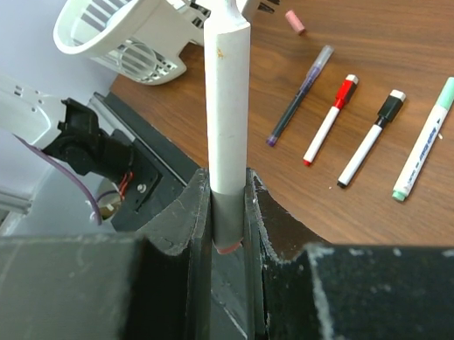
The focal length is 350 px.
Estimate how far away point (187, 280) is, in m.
0.06
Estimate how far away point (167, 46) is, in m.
0.54
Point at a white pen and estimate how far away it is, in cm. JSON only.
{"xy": [226, 27], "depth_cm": 8.6}
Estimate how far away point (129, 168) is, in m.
0.57
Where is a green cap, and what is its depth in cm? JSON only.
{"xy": [453, 84], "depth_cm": 31.0}
